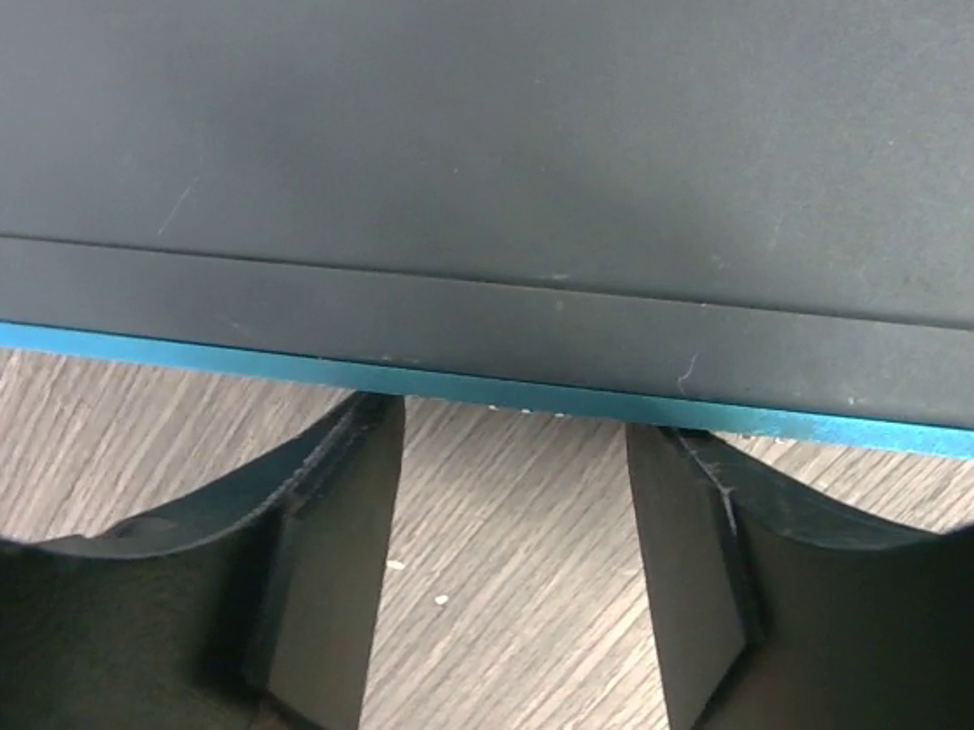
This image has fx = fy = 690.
Q1. What's the sideways correction so the jaws line up with the blue glint?
A1. 6.8 cm right

Q2. Find the depth of the blue glint.
A2. approx. 10.4 cm

